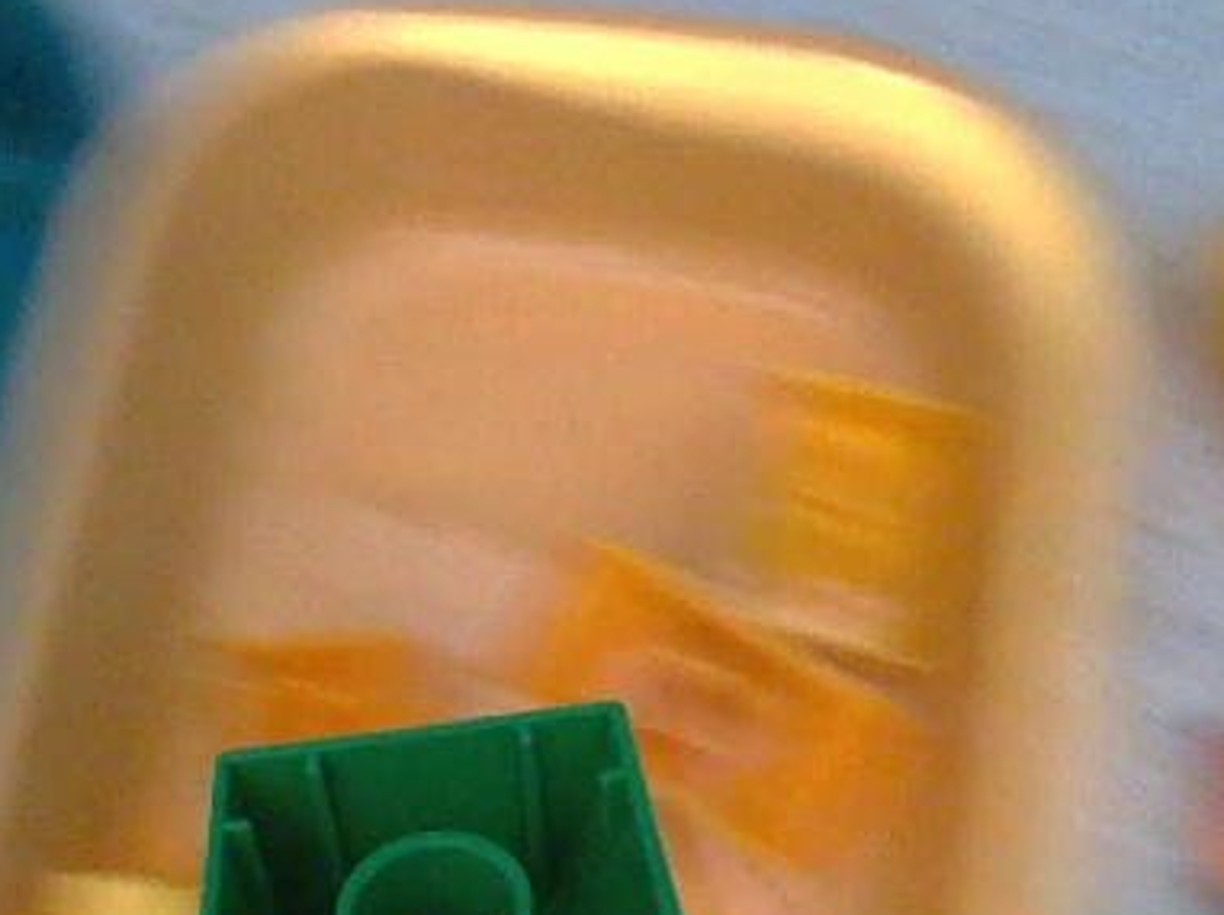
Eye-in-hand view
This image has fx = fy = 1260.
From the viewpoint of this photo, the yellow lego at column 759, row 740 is 21 centimetres away.
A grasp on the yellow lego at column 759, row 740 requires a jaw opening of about 3 centimetres.
